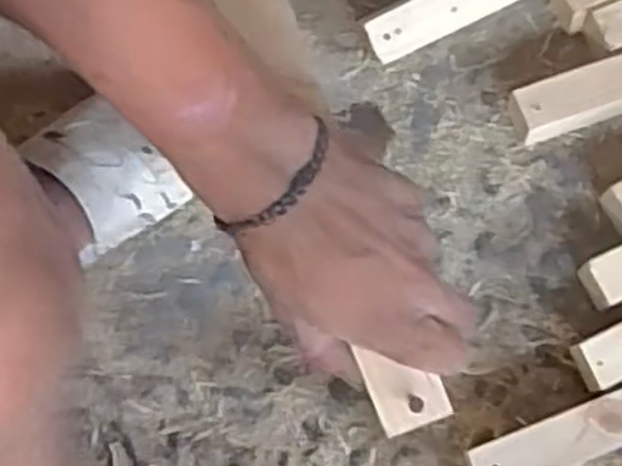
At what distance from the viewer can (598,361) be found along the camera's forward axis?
22.96 inches

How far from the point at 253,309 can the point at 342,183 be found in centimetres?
29.0

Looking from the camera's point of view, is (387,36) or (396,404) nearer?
(396,404)

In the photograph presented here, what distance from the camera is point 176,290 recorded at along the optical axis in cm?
65.6

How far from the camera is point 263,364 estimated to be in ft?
2.084

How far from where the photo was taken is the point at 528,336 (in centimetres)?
62.6

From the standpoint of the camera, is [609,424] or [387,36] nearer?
[609,424]

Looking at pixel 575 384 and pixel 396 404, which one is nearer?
pixel 396 404

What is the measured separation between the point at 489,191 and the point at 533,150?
0.048 metres

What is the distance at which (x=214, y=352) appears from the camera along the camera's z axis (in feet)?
2.104

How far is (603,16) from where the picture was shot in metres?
0.649

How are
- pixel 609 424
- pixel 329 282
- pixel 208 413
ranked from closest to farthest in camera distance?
1. pixel 329 282
2. pixel 609 424
3. pixel 208 413

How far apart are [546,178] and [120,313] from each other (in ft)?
1.110

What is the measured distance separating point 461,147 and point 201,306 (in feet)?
0.766

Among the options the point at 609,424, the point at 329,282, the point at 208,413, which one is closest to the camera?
the point at 329,282

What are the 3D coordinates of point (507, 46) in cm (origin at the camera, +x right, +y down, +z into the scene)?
(16.0, -15.1, 68.5)

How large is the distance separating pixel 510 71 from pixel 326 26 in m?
0.152

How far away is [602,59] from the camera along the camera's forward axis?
632mm

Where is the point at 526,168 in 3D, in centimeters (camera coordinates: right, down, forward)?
(16.8, -5.1, 65.6)

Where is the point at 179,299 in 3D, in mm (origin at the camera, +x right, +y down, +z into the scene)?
(-97, 50, 654)

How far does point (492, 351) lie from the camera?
625mm

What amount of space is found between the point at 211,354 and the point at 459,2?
326mm

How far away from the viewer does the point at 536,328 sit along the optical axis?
24.70 inches
